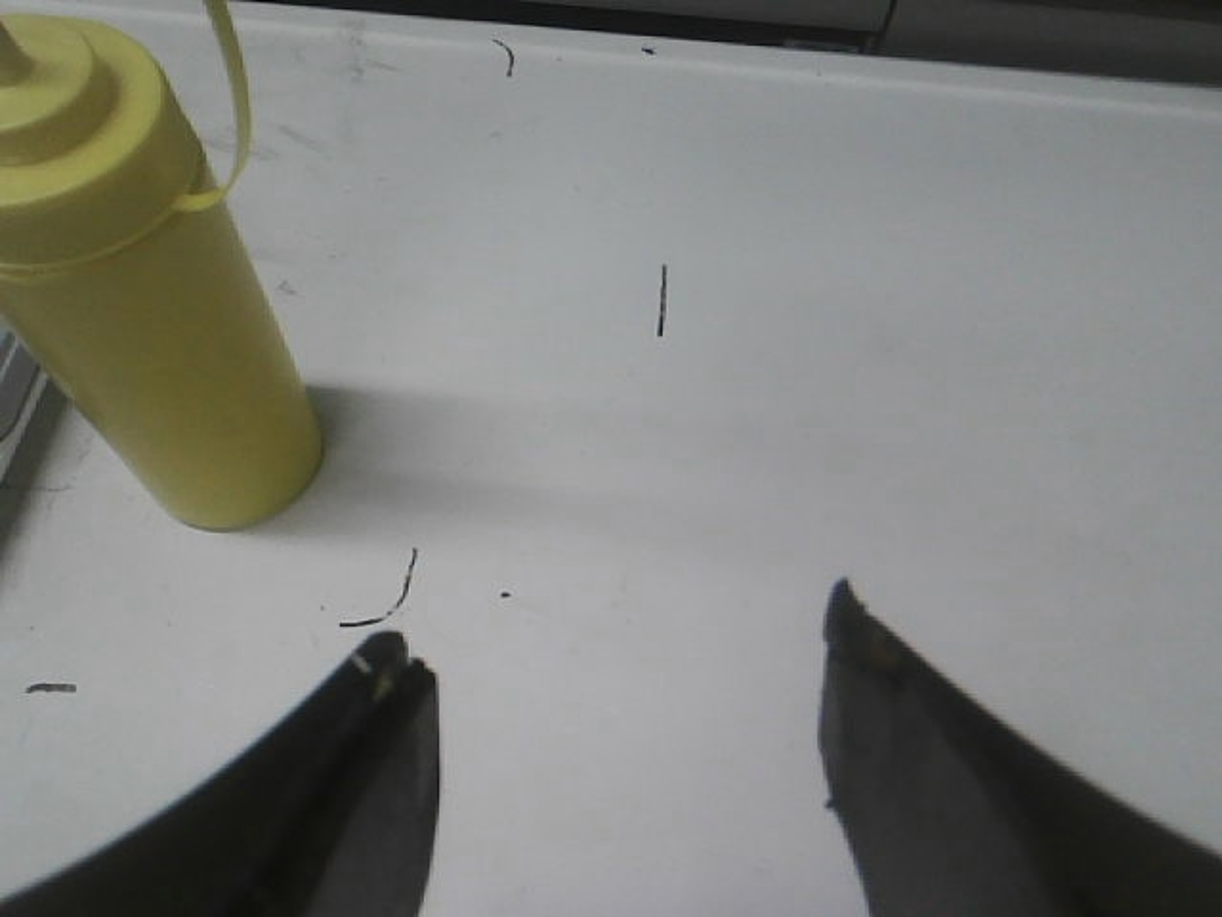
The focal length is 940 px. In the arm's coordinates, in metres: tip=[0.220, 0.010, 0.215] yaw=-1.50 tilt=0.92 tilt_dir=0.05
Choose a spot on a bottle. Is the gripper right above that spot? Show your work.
Bottle: pixel (144, 308)
Spot straight below the gripper: (611, 896)
Gap right in the image: about -0.114 m
Gap up in the image: about 0.116 m
Image right, in the arm's axes = (cos(yaw), sin(yaw)) = (cos(-1.50), sin(-1.50)) = (0.071, -0.997)
Image up, in the arm's axes = (-sin(yaw), cos(yaw)) = (0.997, 0.071)
Move = gap right * image right + gap up * image up = -0.114 * (0.071, -0.997) + 0.116 * (0.997, 0.071) = (0.108, 0.122) m
Goal = tip + move = (0.220, 0.010) + (0.108, 0.122) = (0.328, 0.132) m
Distance to move = sqrt(0.108^2 + 0.122^2) = 0.163 m
Lined up (within 0.02 m)? 0.163 >= 0.02, so no
